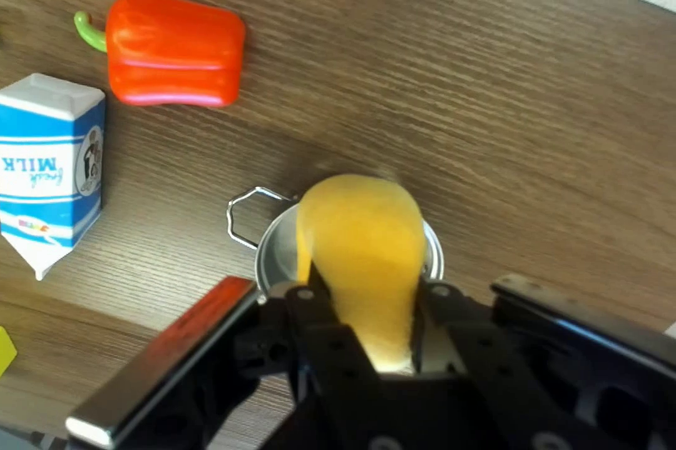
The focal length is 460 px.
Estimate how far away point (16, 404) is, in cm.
39.1
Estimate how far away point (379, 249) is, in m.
0.153
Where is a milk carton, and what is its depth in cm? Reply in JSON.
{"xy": [47, 110], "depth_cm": 20.5}
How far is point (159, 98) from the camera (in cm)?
20.3
